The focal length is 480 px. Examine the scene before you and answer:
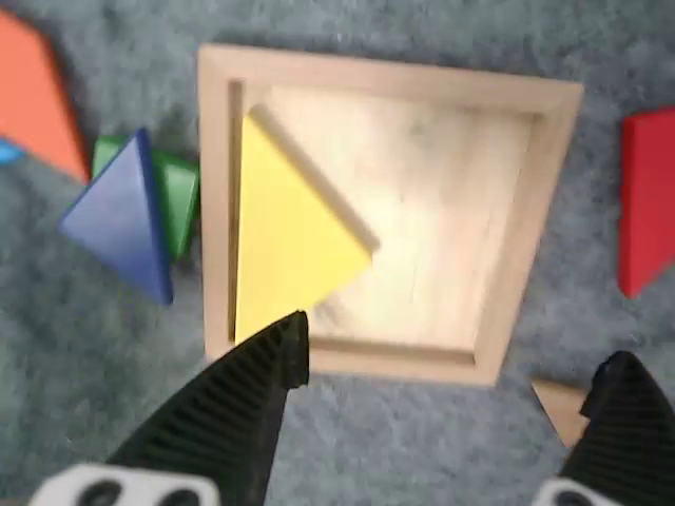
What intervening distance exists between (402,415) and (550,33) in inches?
6.58

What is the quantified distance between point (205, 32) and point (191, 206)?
0.207 feet

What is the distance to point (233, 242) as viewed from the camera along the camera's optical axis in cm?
19.1

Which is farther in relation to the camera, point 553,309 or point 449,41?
point 553,309

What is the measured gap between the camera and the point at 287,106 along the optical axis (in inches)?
6.78

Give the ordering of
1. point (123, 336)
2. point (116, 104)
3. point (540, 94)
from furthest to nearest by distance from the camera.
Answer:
point (123, 336)
point (116, 104)
point (540, 94)

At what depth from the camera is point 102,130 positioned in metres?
0.184

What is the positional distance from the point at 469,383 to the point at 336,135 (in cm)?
11.7

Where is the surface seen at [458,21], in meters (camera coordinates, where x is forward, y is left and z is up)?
(0.164, -0.043, 0.077)

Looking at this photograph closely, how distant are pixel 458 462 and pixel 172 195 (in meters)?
0.180

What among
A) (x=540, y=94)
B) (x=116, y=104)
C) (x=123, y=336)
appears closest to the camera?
(x=540, y=94)

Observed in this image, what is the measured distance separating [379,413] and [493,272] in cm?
8.6

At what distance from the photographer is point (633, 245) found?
17.6cm

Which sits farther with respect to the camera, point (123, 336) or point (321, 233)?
point (123, 336)

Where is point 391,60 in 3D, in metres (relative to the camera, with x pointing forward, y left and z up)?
(0.170, -0.021, 0.066)

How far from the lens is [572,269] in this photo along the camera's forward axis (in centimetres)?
19.1

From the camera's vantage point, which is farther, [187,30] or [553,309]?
[553,309]

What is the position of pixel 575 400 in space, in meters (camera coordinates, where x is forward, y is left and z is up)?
(0.204, -0.103, -0.065)

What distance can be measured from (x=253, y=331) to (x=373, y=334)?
50mm

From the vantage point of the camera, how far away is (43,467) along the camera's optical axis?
24.2 cm

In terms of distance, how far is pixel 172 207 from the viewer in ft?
0.593

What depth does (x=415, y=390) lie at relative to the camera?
0.712 feet

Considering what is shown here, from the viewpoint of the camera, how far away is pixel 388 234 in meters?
0.186
